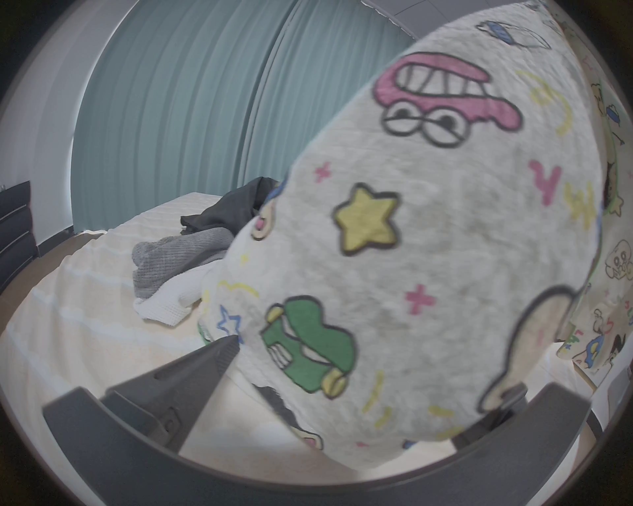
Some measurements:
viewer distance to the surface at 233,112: 36.0 inches
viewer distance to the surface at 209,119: 34.4 inches
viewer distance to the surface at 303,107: 42.0 inches
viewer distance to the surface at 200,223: 10.7 inches
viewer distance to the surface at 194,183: 40.0 inches
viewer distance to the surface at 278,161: 47.0 inches
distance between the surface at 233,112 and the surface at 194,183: 22.8 inches
